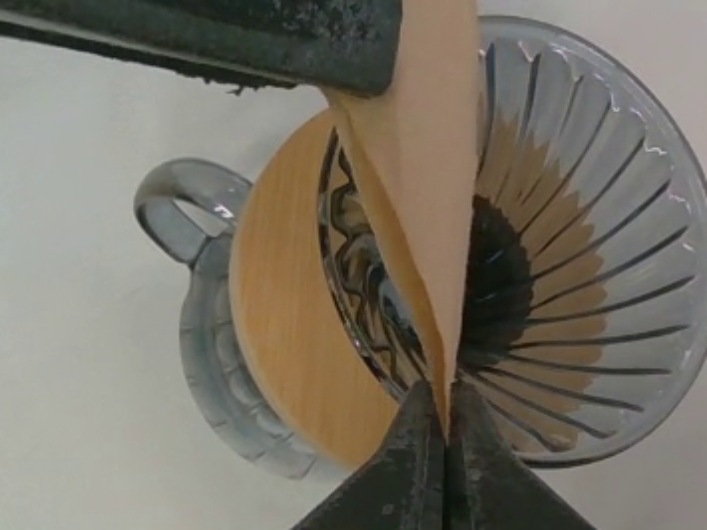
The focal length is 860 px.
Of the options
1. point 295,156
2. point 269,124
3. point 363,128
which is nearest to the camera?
point 363,128

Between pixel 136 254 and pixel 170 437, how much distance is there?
69 mm

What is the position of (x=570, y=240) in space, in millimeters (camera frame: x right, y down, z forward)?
(64, -7, 248)

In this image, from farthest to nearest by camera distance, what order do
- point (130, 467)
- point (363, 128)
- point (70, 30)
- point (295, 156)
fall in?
point (130, 467) > point (295, 156) > point (363, 128) > point (70, 30)

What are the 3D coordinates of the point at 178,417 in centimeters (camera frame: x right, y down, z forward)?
(-6.3, 5.6, 32.3)

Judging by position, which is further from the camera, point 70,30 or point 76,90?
point 76,90

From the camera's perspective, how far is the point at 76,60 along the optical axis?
34.1 centimetres

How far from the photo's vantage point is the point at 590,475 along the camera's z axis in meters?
0.374

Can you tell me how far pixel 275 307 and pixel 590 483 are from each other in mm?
208

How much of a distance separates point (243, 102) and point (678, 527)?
0.894ft

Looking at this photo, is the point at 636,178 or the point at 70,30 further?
the point at 636,178

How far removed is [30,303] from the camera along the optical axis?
316 millimetres

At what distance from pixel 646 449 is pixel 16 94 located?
0.303m

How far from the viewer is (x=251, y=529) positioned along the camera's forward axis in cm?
32.1

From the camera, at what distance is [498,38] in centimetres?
21.1

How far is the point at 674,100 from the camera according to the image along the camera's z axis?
441 mm

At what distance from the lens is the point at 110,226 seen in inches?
13.02

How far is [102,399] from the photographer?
316 mm

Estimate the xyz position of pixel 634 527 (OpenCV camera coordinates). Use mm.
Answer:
(128, 119, 375)

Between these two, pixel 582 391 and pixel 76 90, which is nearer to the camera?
pixel 582 391

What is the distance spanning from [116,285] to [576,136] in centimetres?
18.0

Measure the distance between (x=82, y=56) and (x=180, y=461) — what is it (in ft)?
0.514

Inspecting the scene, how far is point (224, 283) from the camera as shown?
295 mm
